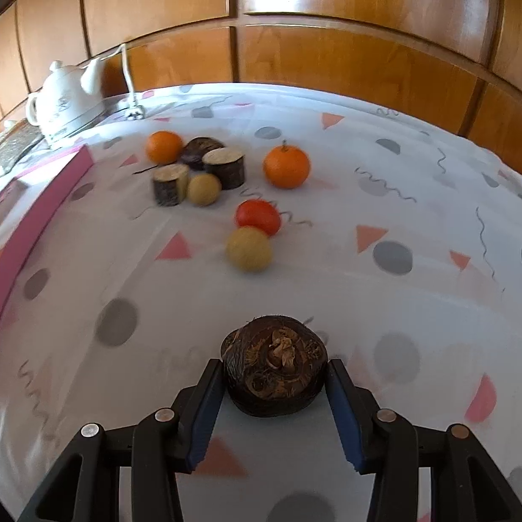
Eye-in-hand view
In terms of actual size, which is smaller: the yellowish ball @ (248,247) or the dark brown wrinkled fruit @ (274,358)?

the yellowish ball

With respect to the dark brown wrinkled fruit @ (274,358), does the red tomato @ (257,213) appear down or up in the frame?

up

Depth relative to the camera, the red tomato @ (257,213) vs the dark brown wrinkled fruit @ (274,358): closer or farther?

farther

If the robot picked up the yellowish ball @ (248,247) and carried it over to the dark brown wrinkled fruit @ (274,358), would it move up or down in the image?

down

